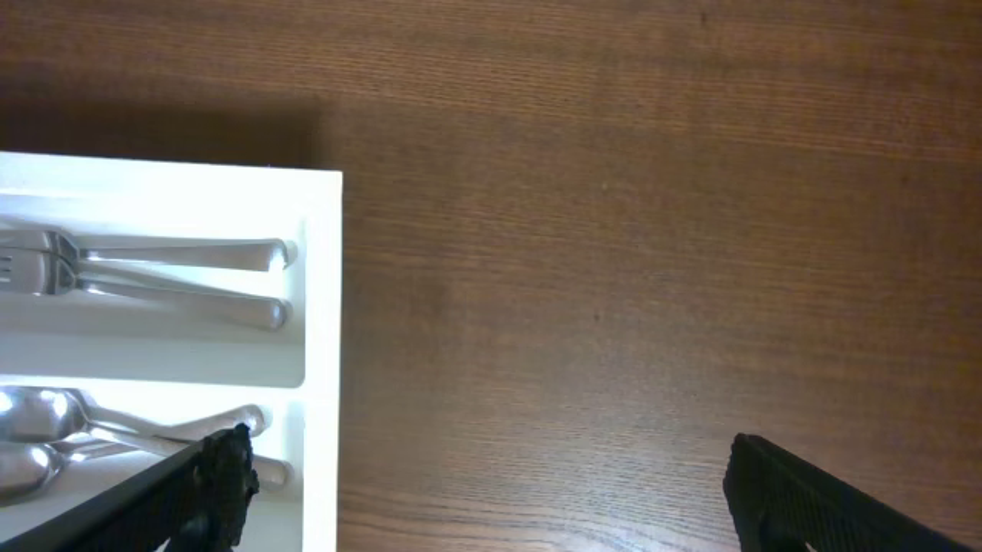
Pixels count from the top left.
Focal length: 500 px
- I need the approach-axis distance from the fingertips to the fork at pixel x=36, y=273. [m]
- 0.196 meters
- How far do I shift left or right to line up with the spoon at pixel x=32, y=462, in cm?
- left by 27.9 centimeters
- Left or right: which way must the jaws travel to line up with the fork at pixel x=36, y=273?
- left
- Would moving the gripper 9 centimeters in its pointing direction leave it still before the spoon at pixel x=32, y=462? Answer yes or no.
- yes
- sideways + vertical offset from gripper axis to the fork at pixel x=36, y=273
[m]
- left by 0.272 meters, down by 0.052 meters
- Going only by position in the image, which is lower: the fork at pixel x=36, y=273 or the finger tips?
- the finger tips
